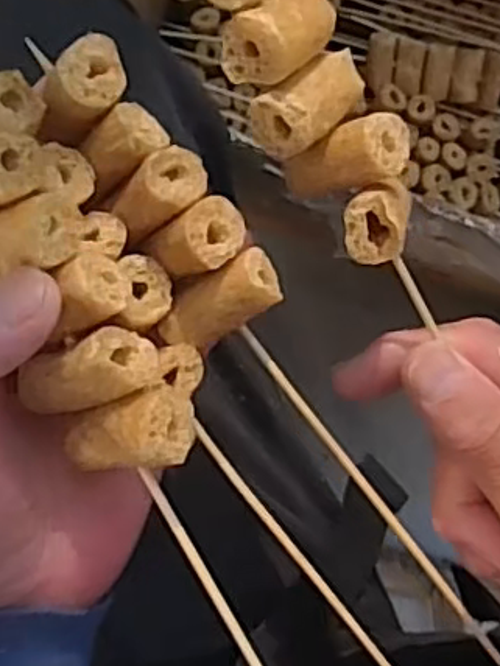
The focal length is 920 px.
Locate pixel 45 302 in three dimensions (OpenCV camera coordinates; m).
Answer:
(-0.049, -0.008, 0.226)

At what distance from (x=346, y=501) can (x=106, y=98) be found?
24.9 centimetres

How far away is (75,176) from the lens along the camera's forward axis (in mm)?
248

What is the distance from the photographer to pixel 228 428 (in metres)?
0.39

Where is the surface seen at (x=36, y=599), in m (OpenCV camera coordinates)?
(-0.058, 0.073, 0.267)

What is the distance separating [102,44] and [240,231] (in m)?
0.06

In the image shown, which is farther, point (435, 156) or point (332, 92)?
point (435, 156)

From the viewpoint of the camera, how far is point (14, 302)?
0.23 metres

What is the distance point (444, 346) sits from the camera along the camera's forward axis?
0.27 meters

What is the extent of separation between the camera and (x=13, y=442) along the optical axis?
257 millimetres

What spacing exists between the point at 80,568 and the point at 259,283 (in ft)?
0.32

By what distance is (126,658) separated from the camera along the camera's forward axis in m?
0.34

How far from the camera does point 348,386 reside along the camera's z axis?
288mm

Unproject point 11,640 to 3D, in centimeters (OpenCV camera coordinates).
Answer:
(-6.5, 8.4, 26.9)

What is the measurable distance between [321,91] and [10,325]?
0.10 metres

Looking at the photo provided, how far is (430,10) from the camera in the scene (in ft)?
1.99

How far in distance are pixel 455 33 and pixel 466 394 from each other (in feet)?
1.36

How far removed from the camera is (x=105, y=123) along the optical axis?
245mm

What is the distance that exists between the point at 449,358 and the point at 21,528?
12.8 centimetres
